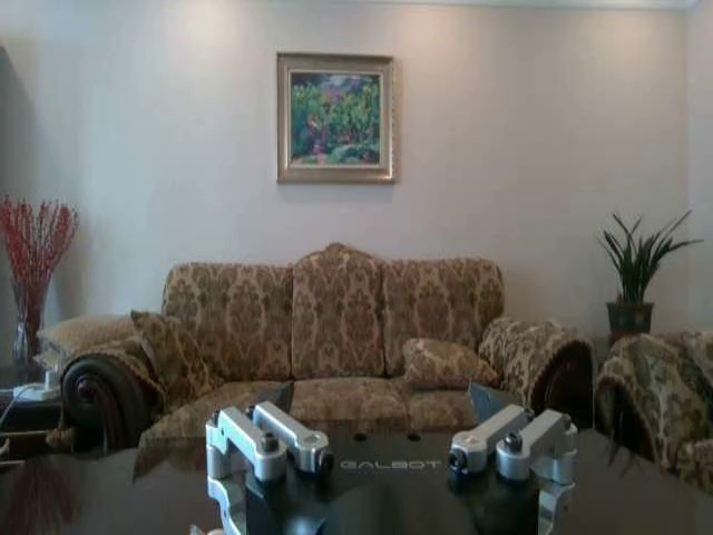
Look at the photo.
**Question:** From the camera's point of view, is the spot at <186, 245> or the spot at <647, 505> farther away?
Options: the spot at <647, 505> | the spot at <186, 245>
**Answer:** the spot at <186, 245>

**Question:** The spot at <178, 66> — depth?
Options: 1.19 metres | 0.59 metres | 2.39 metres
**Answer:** 2.39 metres

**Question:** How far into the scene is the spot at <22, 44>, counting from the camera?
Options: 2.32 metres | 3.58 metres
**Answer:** 2.32 metres

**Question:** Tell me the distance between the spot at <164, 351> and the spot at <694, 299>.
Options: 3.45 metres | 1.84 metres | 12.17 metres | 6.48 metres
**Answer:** 3.45 metres

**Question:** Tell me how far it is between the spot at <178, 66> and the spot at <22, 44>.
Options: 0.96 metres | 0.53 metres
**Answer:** 0.96 metres

